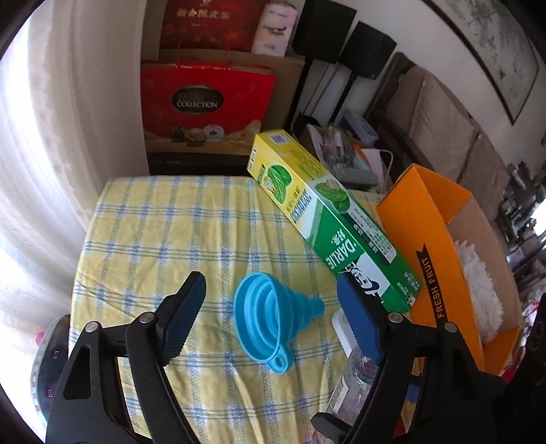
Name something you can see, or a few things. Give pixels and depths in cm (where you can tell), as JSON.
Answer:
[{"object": "blue collapsible funnel", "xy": [270, 321], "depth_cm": 13.9}, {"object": "checked tablecloth", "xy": [164, 232], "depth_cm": 18.6}, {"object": "white curtain", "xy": [51, 154]}]

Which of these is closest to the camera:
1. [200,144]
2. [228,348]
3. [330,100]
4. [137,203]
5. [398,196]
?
[228,348]

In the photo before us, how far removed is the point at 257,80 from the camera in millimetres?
382

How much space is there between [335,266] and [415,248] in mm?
111

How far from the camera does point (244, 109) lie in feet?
1.443

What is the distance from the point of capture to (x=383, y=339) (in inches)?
2.37

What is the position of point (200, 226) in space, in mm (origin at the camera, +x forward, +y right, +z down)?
(201, -70, 6)

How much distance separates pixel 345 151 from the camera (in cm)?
61.8

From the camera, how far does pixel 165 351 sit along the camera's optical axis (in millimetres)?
57

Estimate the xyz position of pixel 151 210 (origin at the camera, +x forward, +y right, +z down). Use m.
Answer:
(0.195, -0.126, -0.011)

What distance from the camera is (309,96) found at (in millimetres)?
839

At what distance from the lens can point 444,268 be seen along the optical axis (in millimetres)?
162

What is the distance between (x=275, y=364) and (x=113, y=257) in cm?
17.1

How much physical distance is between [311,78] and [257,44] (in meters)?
0.443

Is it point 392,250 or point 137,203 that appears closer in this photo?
point 392,250

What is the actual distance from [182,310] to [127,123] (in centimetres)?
37.0

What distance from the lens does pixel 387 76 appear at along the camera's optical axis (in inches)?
28.99

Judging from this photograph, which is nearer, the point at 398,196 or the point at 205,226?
the point at 205,226
